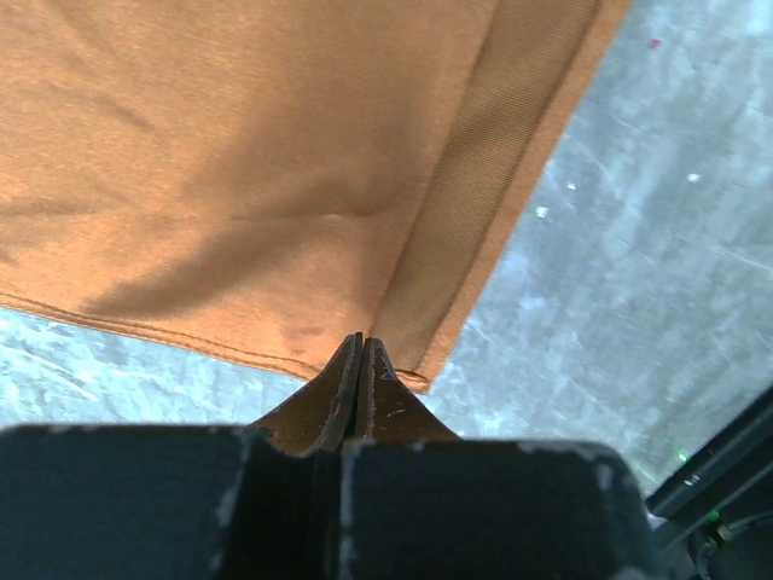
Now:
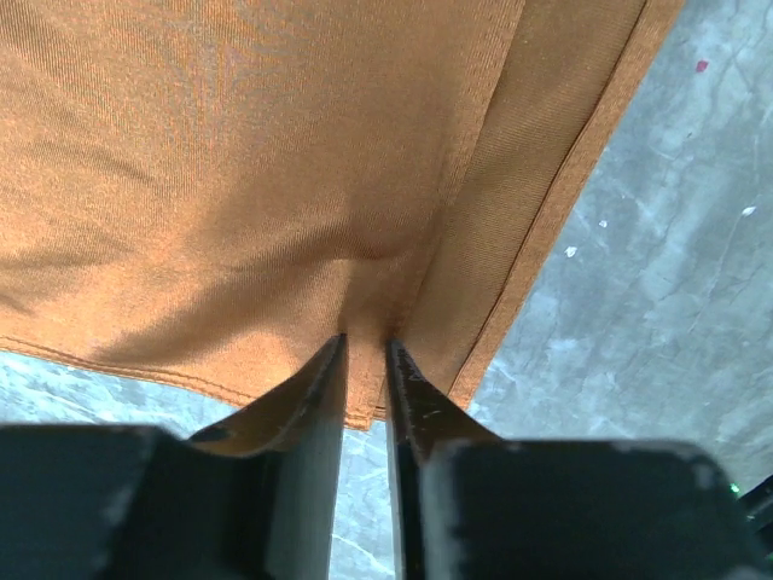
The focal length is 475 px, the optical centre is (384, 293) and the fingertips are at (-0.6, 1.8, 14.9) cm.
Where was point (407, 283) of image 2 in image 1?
[393, 240]
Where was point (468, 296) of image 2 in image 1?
[447, 254]
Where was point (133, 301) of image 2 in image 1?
[126, 250]
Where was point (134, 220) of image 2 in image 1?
[132, 168]
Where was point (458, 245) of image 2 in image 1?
[441, 202]
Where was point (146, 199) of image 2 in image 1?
[146, 148]
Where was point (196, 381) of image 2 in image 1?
[181, 337]
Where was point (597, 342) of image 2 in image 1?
[563, 301]
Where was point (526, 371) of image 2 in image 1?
[498, 330]
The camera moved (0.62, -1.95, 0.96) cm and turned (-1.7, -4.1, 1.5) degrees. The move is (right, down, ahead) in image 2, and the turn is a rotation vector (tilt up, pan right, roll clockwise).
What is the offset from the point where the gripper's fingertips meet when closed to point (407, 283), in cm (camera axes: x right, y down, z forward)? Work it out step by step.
Match in image 1: (393, 240)
Lens distortion: small
Without the rotation = (393, 240) rotated by (1.7, 4.1, -1.5) degrees = (426, 225)
Disparity in y = 225 - 283 = -58 px
Pixels from centre = 225 - 293 = -68 px
Depth = (focal length × move down - pixels from centre × move ahead) / disparity = (475 × (-1.95) - (-68) × 0.96) / (-58) = (-926.25 - (-65.28)) / (-58) = -860.97 / (-58) = 14.8 cm
Right of the camera = (x - centre x) × depth / focal length = (407 - 384) × 14.8 / 475 = 0.7 cm
Down from the camera = (y - centre y) × depth / focal length = (283 - 293) × 14.8 / 475 = -0.3 cm
From the fingertips = (right, down, depth) - fingertips = (0.7, -0.3, 14.8) - (-0.6, 1.8, 14.9) = (1.3, -2.1, -0.1) cm
Between the fingers? no
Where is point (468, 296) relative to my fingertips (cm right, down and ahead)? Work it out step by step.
Match in image 1: (447, 254)
Lens distortion: small
Without the rotation = (447, 254) rotated by (1.7, 4.1, -1.5) degrees = (481, 237)
Disparity in y = 237 - 296 = -59 px
Pixels from centre = 237 - 293 = -56 px
Depth = (focal length × move down - pixels from centre × move ahead) / disparity = (475 × (-1.95) - (-56) × 0.96) / (-59) = (-926.25 - (-53.76)) / (-59) = -872.49 / (-59) = 14.8 cm
Right of the camera = (x - centre x) × depth / focal length = (468 - 384) × 14.8 / 475 = 2.6 cm
Down from the camera = (y - centre y) × depth / focal length = (296 - 293) × 14.8 / 475 = 0.1 cm
From the fingertips = (right, down, depth) - fingertips = (2.6, 0.1, 14.8) - (-0.6, 1.8, 14.9) = (3.2, -1.7, -0.1) cm
Between the fingers? maybe
